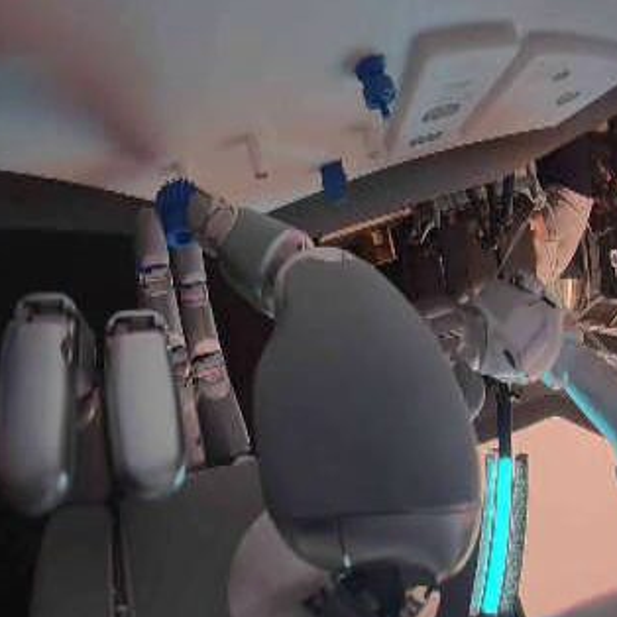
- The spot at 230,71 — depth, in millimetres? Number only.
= 78
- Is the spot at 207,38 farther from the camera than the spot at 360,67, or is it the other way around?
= spot at 360,67
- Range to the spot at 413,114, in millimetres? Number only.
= 140
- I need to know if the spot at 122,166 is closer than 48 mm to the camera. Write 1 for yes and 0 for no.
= 0
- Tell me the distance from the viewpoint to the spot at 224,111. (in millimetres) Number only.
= 97
